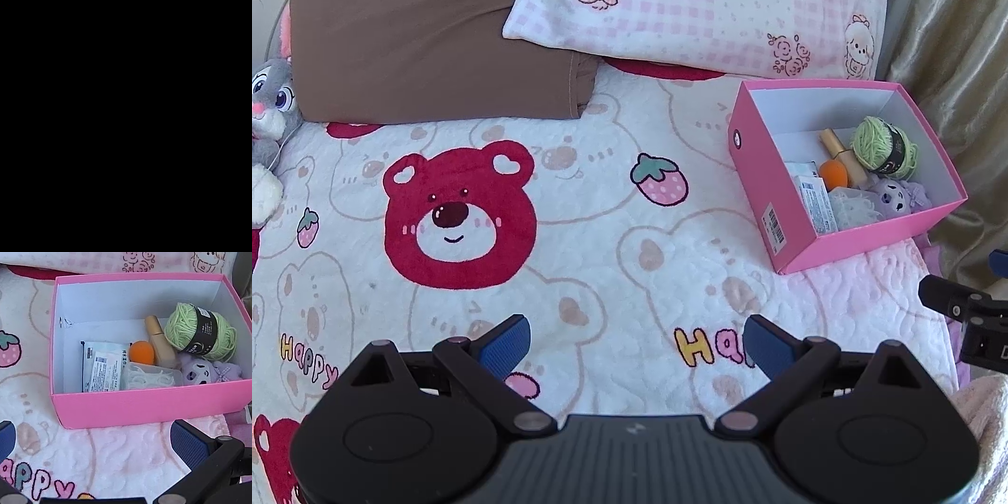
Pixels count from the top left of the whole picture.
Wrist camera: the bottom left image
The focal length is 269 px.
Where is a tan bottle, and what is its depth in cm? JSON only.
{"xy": [160, 341], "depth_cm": 41.0}
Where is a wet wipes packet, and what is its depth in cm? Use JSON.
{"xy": [102, 370], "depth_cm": 37.5}
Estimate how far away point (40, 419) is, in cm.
37.9
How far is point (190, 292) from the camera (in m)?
0.427
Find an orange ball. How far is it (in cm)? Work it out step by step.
Position in the image: (142, 352)
Edge pixels: (129, 350), (154, 354)
Apparent size = √((154 − 129)² + (354 − 350)²) = 25 px
Actual size ≈ 4.1 cm
Depth = focal length × actual size ÷ apparent size = 269 × 4.1 ÷ 25 = 44.1 cm
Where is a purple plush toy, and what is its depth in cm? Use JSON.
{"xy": [206, 371], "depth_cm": 37.1}
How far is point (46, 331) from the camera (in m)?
0.473
